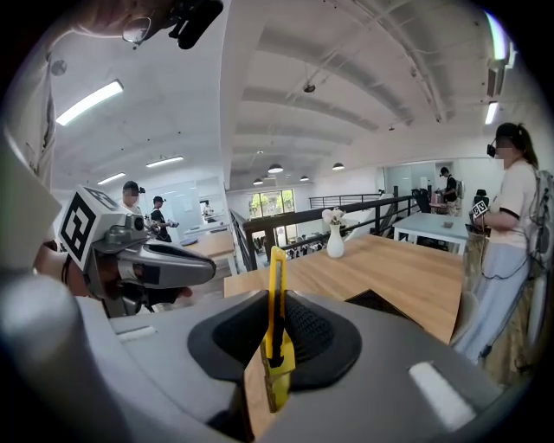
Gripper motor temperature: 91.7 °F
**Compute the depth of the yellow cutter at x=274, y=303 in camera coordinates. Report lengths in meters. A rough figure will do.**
The yellow cutter at x=274, y=303 sits about 0.1 m away.

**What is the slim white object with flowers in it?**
A vase

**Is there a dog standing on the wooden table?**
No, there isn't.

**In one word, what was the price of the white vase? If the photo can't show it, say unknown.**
Unknown

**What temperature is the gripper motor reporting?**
The gripper motor is reporting 91.7 °F.

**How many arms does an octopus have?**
An octopus has eight arms.

